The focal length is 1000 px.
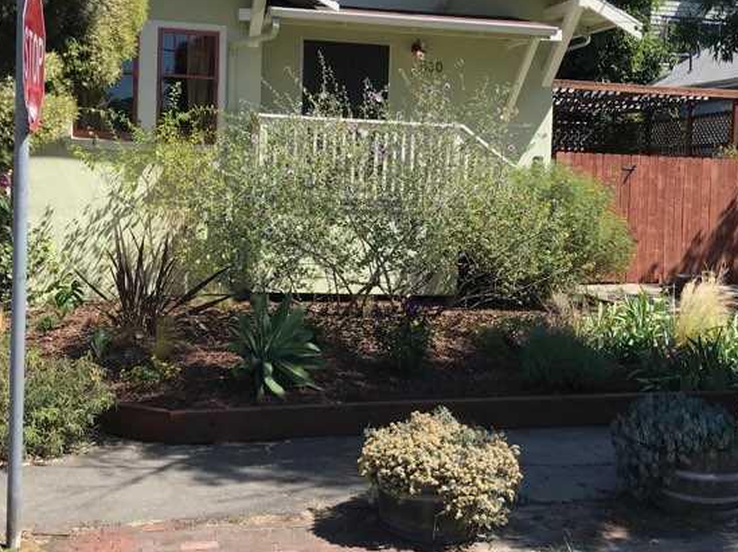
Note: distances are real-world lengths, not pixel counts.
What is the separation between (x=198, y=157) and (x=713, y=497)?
5808mm

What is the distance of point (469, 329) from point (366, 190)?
2248 mm

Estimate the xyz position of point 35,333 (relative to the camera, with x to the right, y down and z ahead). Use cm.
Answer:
(-311, 53, 943)

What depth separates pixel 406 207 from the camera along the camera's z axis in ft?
27.8

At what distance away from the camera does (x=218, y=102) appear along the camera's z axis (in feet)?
42.2

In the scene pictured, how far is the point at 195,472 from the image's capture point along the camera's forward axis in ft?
22.6

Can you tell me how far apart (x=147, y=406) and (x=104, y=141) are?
459cm

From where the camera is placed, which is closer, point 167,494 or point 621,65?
point 167,494

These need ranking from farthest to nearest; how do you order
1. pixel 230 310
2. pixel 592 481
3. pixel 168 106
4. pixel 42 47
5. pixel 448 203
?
pixel 168 106, pixel 230 310, pixel 448 203, pixel 592 481, pixel 42 47

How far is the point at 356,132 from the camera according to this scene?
9.03 metres

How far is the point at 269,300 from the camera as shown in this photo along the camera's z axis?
9.51 meters

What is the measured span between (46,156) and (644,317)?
21.5ft

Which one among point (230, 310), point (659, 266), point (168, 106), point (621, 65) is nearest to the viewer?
point (230, 310)

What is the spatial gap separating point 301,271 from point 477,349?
1.93m

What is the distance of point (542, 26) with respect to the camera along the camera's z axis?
13.7 metres

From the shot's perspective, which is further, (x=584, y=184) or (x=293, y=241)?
(x=584, y=184)

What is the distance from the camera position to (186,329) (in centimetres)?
950

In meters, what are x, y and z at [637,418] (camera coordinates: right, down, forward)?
(1.65, 0.87, 6.19)

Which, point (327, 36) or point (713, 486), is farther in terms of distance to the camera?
point (327, 36)

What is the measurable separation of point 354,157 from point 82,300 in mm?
3826

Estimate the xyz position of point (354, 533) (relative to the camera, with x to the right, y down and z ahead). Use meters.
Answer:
(-0.08, 1.47, 5.83)

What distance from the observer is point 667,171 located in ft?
48.0

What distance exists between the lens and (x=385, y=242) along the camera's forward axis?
8565mm
